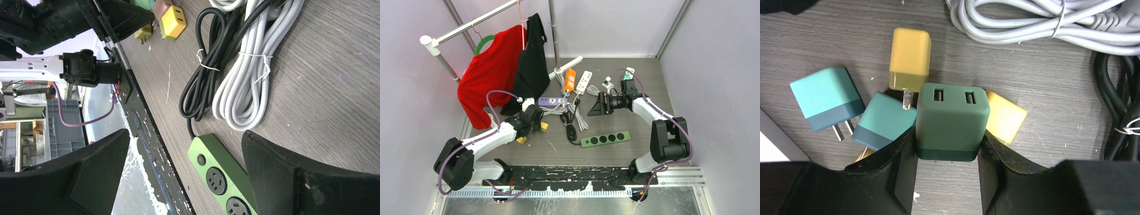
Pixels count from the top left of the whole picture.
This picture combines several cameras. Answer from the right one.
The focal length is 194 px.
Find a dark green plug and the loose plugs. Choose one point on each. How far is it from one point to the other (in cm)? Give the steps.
Dark green plug: pixel (952, 117), depth ≈ 10.2 cm
Loose plugs: pixel (910, 58), depth ≈ 13.8 cm
Difference in the image plane ≈ 5.0 cm
Depth difference = 13.8 - 10.2 = 3.6 cm
Total distance = sqrt(difference in the image plane^2 + depth difference^2) = sqrt(5.0^2 + 3.6^2) = 6.2 cm
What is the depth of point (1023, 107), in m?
0.189
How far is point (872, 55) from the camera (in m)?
0.175
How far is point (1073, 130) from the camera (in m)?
0.196
